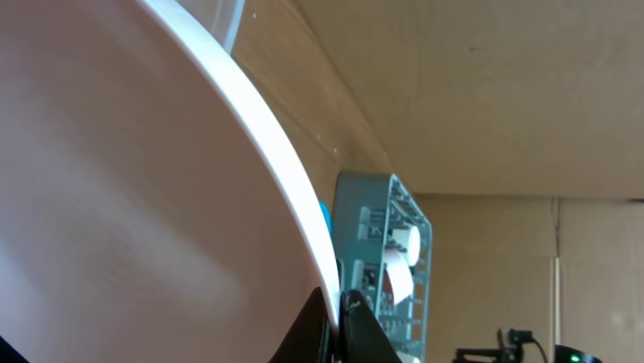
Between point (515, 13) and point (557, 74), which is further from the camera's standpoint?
point (557, 74)

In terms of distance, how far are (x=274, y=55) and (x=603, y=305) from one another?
1149 millimetres

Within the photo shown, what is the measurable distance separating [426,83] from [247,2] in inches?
14.98

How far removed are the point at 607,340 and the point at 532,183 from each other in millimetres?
478

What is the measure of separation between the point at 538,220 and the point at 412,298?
20.33 inches

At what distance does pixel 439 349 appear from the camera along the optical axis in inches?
44.60

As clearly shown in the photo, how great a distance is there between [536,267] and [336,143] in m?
0.847

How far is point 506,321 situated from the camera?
1090mm

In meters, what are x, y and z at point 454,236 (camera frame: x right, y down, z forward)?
(0.457, 0.188, 1.230)

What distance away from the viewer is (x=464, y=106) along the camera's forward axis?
2.400 ft

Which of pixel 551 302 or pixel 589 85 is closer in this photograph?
pixel 589 85

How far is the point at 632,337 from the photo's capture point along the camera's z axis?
0.963 meters

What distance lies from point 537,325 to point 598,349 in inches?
6.14

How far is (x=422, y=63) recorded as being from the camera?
62.8 centimetres

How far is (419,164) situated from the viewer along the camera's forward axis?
3.450 feet

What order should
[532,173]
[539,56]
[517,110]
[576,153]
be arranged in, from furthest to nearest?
[532,173]
[576,153]
[517,110]
[539,56]

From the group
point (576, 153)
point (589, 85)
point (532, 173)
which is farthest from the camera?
point (532, 173)

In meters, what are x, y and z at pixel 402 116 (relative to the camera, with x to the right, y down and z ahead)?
(0.182, -0.146, 0.812)

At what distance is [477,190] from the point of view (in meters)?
1.170

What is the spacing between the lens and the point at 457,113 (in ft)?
2.490

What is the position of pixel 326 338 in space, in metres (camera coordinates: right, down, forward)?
(0.001, 0.031, 0.071)

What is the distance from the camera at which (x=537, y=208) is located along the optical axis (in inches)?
45.68
